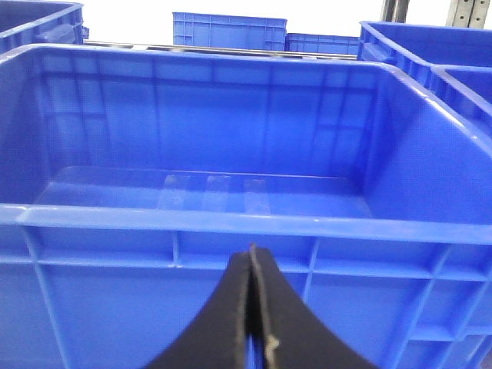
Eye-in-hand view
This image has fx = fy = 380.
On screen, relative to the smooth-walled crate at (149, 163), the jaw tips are lower.
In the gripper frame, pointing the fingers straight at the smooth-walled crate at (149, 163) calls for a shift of 5 inches to the left and 3 inches down.
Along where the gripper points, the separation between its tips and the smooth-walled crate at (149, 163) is 15 inches.
